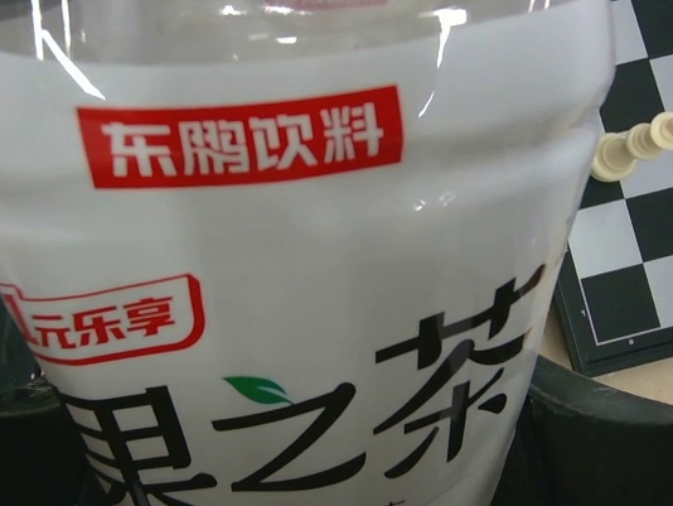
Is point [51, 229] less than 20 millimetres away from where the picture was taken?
No

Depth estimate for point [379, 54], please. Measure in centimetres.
4.1 centimetres

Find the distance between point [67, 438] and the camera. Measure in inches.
2.6 inches

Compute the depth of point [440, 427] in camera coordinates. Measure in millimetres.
61 millimetres

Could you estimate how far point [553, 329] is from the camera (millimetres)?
279 millimetres

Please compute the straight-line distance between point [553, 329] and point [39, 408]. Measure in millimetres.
268 millimetres

